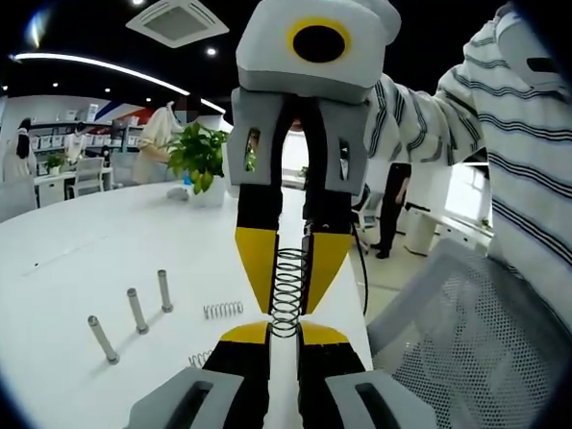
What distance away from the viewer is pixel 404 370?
157 mm

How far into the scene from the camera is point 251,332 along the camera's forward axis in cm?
8.7

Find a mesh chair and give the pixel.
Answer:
(466, 336)

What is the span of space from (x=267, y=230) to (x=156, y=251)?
0.37 metres

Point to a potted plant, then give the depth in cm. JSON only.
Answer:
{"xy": [199, 155], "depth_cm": 65.8}

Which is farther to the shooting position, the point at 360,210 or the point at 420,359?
the point at 360,210

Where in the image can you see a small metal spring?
[287, 290]

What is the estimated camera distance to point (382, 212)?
101.30 inches

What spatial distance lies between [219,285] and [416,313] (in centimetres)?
29.2

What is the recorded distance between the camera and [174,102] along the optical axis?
4.349 ft

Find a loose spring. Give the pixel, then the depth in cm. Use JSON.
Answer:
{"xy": [223, 309], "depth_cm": 23.7}

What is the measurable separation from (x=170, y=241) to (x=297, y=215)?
21.63 inches

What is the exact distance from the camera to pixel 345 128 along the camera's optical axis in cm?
10.8

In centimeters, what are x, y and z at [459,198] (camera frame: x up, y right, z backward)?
(40.5, 355.9, -305.9)

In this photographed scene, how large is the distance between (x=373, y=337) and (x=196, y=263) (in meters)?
0.33

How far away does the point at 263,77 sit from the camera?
90mm

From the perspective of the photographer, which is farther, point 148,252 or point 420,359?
point 148,252

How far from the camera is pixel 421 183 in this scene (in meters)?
3.67

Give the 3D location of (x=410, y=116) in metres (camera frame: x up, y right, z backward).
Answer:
(0.114, 0.141, -0.181)

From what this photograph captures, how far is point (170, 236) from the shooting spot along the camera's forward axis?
44.1cm

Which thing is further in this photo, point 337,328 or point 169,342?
point 337,328
